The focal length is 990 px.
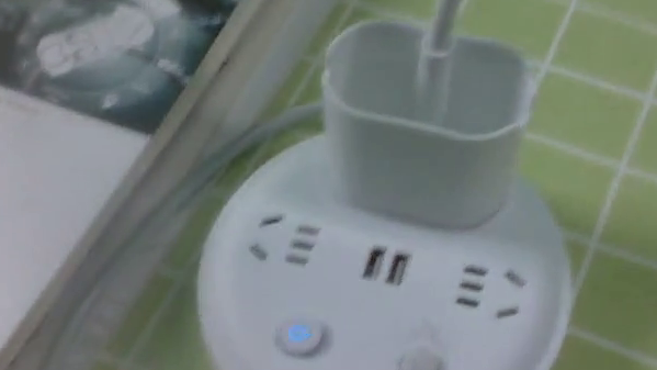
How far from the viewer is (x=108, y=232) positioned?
38.8cm

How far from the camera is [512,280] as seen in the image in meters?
0.353

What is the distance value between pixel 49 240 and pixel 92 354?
0.047 m

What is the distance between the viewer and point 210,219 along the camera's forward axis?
16.03 inches

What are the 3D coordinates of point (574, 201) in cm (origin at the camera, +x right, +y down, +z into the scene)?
(10.2, 0.7, 40.8)

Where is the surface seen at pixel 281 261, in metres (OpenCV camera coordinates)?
(-0.017, 0.028, 0.362)

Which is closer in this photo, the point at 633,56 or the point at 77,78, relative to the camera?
the point at 77,78

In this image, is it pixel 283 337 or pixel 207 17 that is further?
pixel 207 17

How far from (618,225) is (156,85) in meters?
0.194

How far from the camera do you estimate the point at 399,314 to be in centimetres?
34.7

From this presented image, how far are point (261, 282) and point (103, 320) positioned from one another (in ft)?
0.224

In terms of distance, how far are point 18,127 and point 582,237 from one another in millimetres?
225

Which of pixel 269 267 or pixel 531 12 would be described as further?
pixel 531 12

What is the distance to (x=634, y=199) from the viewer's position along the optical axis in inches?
16.07

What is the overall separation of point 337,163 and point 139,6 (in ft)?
0.389

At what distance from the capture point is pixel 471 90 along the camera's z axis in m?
0.341

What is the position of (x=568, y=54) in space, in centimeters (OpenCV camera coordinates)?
(11.0, -6.0, 45.0)

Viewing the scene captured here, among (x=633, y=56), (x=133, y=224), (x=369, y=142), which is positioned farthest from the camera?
(x=633, y=56)

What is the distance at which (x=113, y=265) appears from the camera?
0.388 m

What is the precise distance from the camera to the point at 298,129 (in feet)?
1.414

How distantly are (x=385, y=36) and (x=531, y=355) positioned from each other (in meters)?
0.121

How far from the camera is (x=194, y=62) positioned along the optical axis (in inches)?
15.73

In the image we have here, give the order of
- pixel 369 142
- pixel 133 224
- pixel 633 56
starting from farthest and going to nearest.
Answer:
pixel 633 56
pixel 133 224
pixel 369 142
